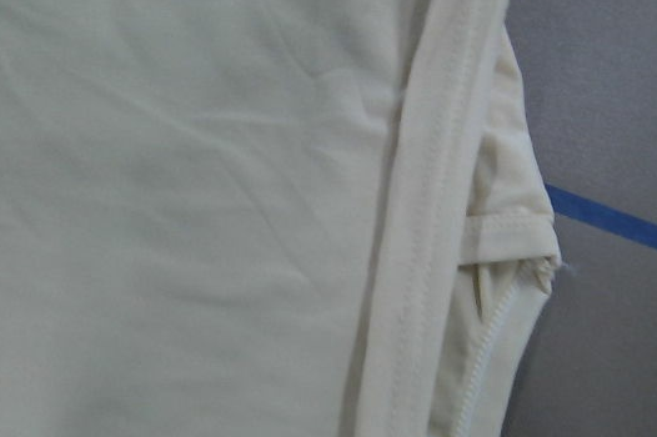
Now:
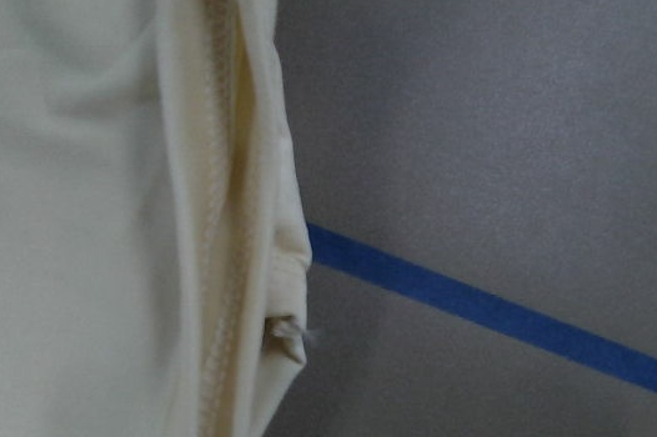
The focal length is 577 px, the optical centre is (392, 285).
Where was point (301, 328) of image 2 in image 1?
[558, 264]
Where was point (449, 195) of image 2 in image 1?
[642, 172]
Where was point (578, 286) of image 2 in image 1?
out of view
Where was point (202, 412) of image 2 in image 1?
[503, 322]
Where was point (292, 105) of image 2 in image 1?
[531, 111]
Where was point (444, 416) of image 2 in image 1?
[651, 328]
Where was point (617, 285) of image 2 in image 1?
out of view
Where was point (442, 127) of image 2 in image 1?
[634, 124]
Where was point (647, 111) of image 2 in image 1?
out of view
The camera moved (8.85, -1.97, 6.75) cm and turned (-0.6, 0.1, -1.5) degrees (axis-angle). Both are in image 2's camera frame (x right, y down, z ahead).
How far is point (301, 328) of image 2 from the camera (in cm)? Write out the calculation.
Match in image 1: (558, 264)
Lens distortion: small
Without the rotation = (558, 264) rotated by (0.6, -0.1, 1.5) degrees = (558, 262)
Shift in x = 558 - 301 = 257 px
Pixels from centre = 558 - 392 = 166 px
Depth = (focal length * move right - pixels from centre * move ahead) / shift = (577 * 8.85 - 166 * 6.75) / 257 = (5106.45 - 1120.5) / 257 = 3985.95 / 257 = 15.5 cm
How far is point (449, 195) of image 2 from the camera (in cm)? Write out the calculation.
Match in image 1: (642, 172)
Lens distortion: small
Without the rotation = (642, 172) rotated by (0.6, -0.1, 1.5) degrees = (644, 172)
Shift in x = 644 - 449 = 195 px
Pixels from centre = 644 - 392 = 252 px
Depth = (focal length * move right - pixels from centre * move ahead) / shift = (577 * 8.85 - 252 * 6.75) / 195 = (5106.45 - 1701) / 195 = 3405.45 / 195 = 17.5 cm
